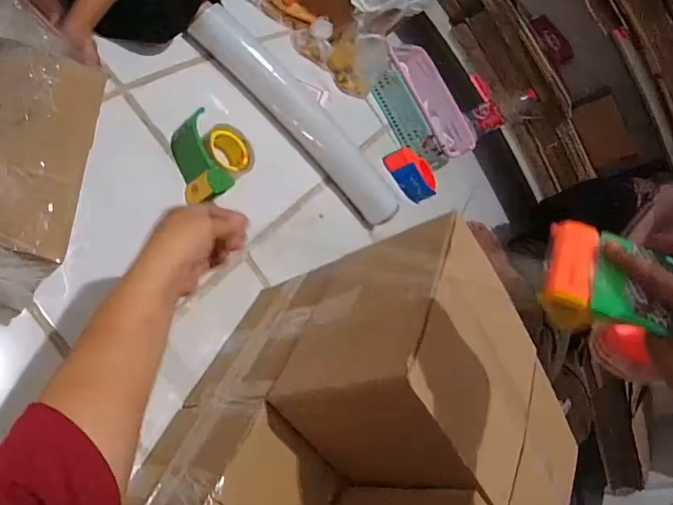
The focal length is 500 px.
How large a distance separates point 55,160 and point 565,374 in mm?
1141

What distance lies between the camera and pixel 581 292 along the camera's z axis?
0.997ft

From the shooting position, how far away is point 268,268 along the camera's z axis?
75.5cm

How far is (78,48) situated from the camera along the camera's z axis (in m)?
0.429

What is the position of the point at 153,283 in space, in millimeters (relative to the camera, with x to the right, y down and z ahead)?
(-131, 22, 341)

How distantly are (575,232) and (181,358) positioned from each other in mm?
496

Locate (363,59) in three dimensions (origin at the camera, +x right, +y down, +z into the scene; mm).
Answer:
(85, -441, 1095)

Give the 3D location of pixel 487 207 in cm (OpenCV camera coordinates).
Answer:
(46.5, -14.5, 146.4)

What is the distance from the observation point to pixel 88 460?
251mm

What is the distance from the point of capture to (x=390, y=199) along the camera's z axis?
1006mm

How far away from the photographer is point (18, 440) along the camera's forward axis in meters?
0.237

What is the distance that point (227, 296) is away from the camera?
2.237ft

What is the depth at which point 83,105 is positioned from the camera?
41.2 centimetres

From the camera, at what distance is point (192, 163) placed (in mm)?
682
